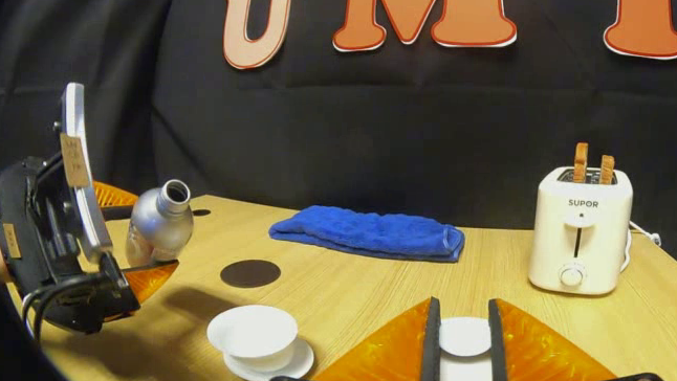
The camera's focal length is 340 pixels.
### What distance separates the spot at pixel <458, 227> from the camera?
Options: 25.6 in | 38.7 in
25.6 in

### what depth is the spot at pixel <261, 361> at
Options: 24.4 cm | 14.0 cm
24.4 cm

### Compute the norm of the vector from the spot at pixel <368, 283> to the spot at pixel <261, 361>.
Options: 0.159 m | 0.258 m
0.258 m

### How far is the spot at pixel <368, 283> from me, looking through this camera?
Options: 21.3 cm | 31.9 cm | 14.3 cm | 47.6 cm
47.6 cm

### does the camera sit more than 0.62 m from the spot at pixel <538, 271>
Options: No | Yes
No

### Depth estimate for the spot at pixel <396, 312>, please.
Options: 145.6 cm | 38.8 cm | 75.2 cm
38.8 cm

